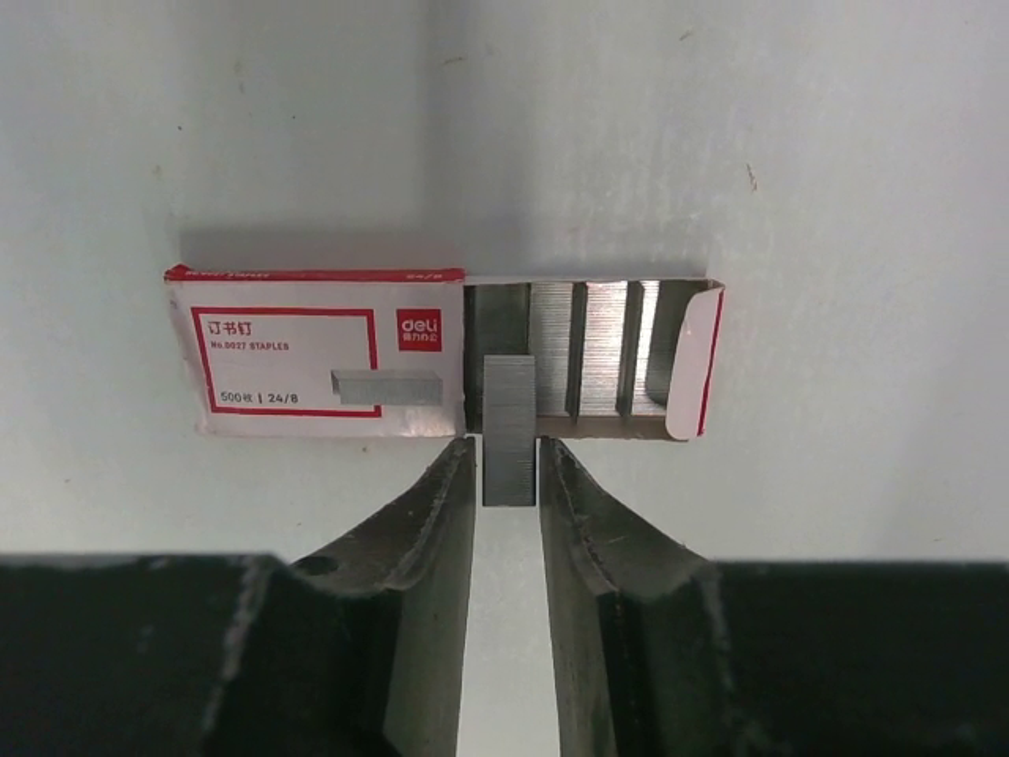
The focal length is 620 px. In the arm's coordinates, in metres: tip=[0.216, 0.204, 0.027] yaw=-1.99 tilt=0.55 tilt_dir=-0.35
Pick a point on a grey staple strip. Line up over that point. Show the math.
Grey staple strip: pixel (510, 374)
Where the gripper would land: (506, 451)
Error right in the picture ≈ 0.000 m
Error up in the picture ≈ 0.019 m
Picture right, in the arm's axes = (cos(yaw), sin(yaw)) = (cos(-1.99), sin(-1.99)) = (-0.407, -0.913)
Picture up, in the arm's axes = (-sin(yaw), cos(yaw)) = (0.913, -0.407)
Move = error right · picture right + error up · picture up = 0.000 · (-0.407, -0.913) + 0.019 · (0.913, -0.407) = (0.017, -0.008) m
Target = tip + move = (0.216, 0.204) + (0.017, -0.008) = (0.233, 0.196) m
Distance to move = √(0.017² + (-0.008)²) = 0.019 m
Lined up before the move (within 0.02 m)? 0.019 < 0.02, so yes
